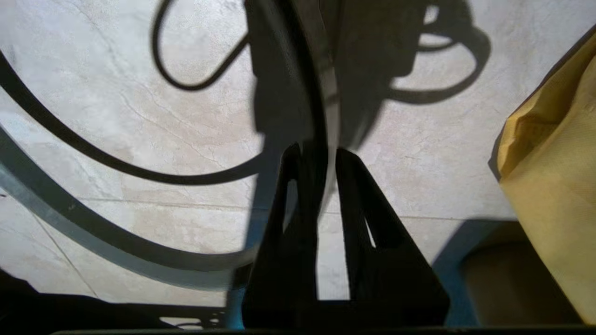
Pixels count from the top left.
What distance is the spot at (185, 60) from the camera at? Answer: 21.9 centimeters
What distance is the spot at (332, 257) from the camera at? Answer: 37.2 centimeters
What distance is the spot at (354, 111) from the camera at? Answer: 25.0 centimeters
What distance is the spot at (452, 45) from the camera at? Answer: 21.4 centimeters
